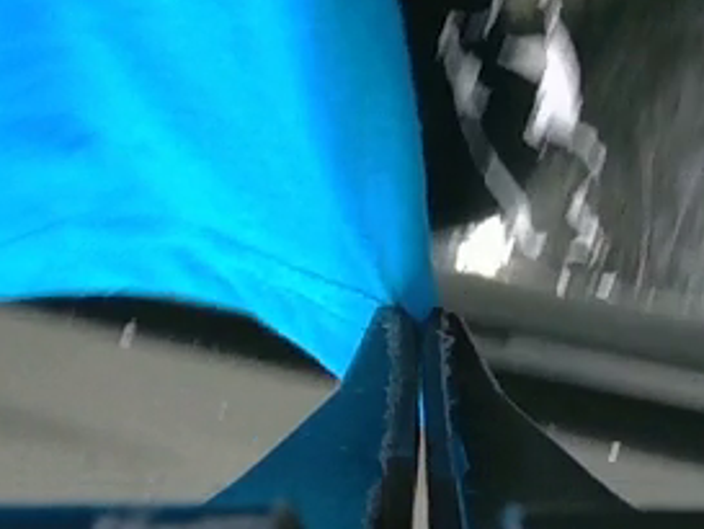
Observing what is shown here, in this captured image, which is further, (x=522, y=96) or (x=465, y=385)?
(x=522, y=96)

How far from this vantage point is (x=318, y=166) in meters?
0.14

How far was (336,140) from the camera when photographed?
5.30 inches

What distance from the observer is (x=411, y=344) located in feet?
0.42

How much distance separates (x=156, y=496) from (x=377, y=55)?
0.19 metres

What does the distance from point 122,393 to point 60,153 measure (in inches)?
3.78

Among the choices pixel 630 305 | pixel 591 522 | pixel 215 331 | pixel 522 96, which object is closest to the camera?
pixel 591 522

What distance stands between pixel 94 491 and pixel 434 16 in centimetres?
20.9

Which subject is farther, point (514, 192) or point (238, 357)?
point (238, 357)

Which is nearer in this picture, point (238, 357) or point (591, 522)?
point (591, 522)

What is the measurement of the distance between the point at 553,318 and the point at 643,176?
0.04 meters

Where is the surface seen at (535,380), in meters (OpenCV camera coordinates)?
(0.035, 0.022, 0.192)

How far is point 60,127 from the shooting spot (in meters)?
0.16

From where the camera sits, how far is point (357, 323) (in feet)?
0.52

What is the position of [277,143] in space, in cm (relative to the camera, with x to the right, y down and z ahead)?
(-1.0, -1.7, 14.1)

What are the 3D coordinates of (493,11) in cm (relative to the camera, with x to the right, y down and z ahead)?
(1.9, -3.3, 13.1)

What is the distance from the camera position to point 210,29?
13.5cm

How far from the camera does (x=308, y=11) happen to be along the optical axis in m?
0.12

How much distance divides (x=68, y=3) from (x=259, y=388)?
103 millimetres

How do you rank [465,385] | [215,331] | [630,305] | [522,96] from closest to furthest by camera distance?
[465,385] < [522,96] < [630,305] < [215,331]

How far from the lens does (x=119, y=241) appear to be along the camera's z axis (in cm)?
17.7

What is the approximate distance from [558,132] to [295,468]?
0.07 meters

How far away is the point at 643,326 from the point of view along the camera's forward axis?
16.7cm
